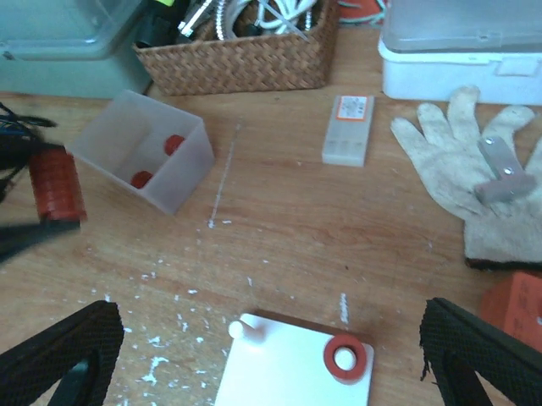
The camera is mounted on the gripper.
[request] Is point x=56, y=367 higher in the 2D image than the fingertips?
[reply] no
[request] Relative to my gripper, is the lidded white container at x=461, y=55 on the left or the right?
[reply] right
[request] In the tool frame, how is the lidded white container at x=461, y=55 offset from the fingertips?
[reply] right: 7.5 inches; up: 2.2 inches; forward: 11.7 inches
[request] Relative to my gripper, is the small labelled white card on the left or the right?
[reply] right
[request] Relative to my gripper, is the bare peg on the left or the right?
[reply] left
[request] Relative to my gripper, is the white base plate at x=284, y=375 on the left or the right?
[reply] right
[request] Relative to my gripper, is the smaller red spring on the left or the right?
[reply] right
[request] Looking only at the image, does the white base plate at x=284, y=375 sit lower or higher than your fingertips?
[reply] lower
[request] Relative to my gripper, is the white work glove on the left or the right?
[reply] right
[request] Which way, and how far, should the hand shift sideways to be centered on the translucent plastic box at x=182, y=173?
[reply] left: 4.1 inches
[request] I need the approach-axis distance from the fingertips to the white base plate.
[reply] 4.3 inches
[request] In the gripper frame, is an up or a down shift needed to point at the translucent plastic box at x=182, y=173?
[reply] down
